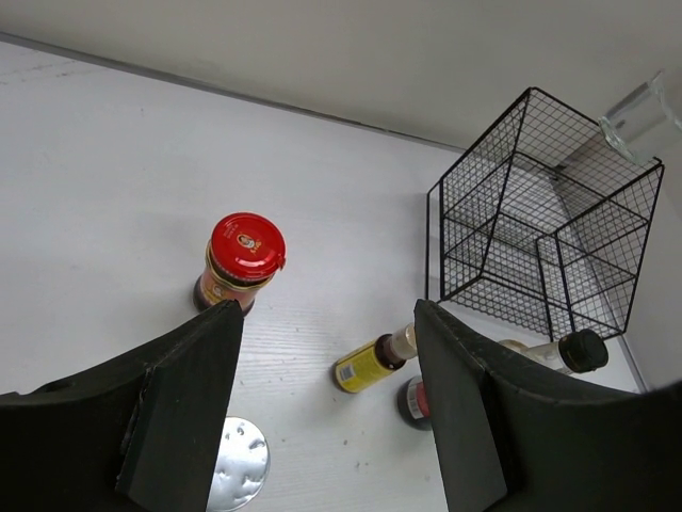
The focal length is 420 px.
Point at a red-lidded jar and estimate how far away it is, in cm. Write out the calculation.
Position in the image: (245, 250)
Opposite edges: (206, 255), (272, 275)
Apparent size = √((272 - 206)² + (275 - 255)²) = 69 px
Actual size ≈ 5.9 cm
Distance = focal length × actual size / apparent size = 420 × 5.9 / 69 = 35.9 cm
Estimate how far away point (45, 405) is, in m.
0.052
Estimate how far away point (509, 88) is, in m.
0.722
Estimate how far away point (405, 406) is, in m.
0.503
